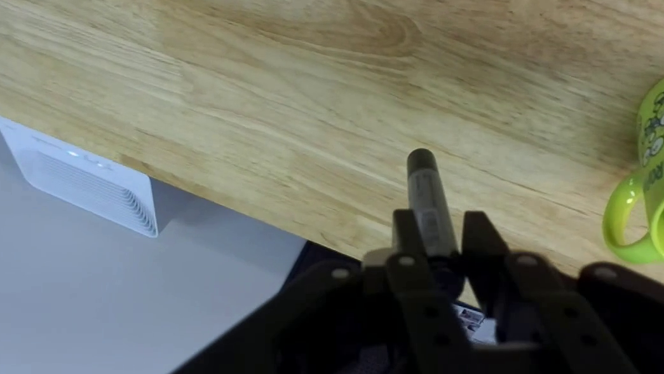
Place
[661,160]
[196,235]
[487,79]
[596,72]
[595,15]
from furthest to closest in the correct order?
[196,235] → [487,79] → [596,72] → [595,15] → [661,160]

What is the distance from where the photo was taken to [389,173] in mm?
398

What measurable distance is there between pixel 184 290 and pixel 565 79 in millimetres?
933

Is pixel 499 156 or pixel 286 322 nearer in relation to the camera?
pixel 286 322

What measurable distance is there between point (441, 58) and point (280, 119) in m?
0.152

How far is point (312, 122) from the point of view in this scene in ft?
1.280

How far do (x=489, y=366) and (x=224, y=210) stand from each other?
1121 mm

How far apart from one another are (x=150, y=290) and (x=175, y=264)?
76mm

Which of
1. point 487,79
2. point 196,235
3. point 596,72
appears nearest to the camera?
point 596,72

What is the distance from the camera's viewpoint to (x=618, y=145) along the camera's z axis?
1.004 ft

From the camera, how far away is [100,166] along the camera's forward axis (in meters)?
0.929

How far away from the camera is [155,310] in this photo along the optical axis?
3.296 ft

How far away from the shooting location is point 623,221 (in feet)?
0.959

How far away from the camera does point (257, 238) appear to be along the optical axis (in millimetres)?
1141

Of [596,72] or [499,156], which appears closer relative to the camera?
[596,72]

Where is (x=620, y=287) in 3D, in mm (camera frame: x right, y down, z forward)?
(70, 24, 110)

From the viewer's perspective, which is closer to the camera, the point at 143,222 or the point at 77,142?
the point at 77,142

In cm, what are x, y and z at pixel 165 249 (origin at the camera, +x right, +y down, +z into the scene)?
(-37.8, 14.1, 108.8)

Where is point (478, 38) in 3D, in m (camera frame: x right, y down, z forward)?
(0.094, -0.095, 0.293)

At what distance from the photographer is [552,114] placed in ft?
1.012

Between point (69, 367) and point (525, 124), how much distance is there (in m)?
0.954

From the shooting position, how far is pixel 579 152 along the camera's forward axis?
1.049ft

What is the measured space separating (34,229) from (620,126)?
45.26 inches
